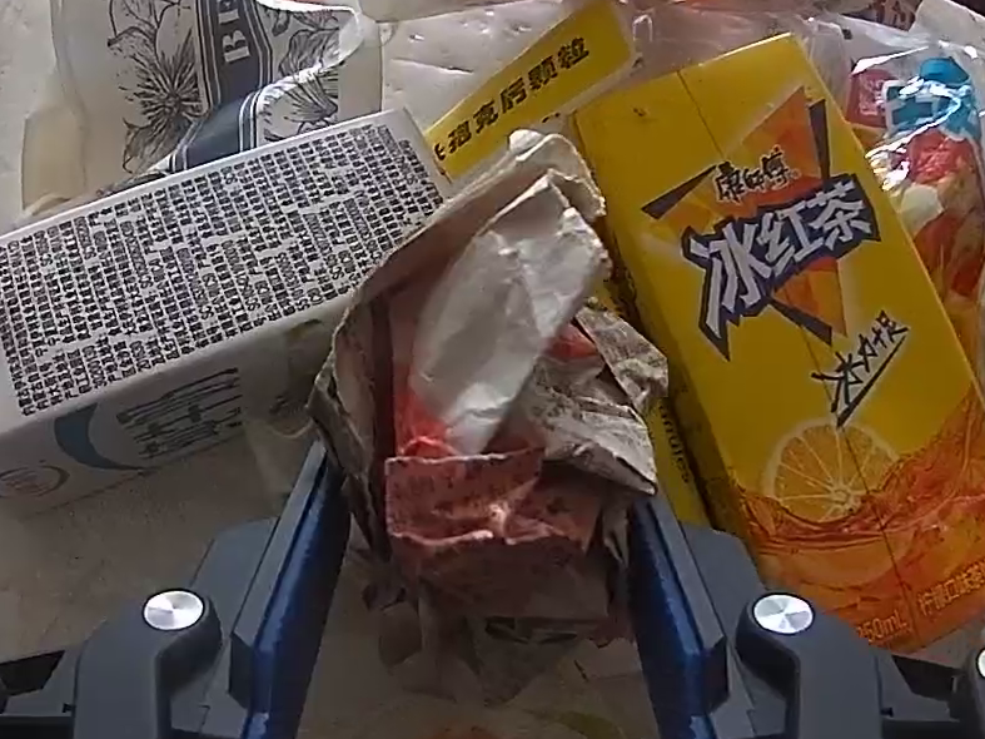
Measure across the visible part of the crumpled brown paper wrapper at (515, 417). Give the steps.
True span ≈ 5.0 cm
Edges: (342, 467), (665, 375)
Apparent span = √((665 − 342)² + (467 − 375)²) = 336 px
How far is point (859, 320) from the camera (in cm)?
13.8
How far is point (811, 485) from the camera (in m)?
0.131
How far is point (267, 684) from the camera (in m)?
0.071
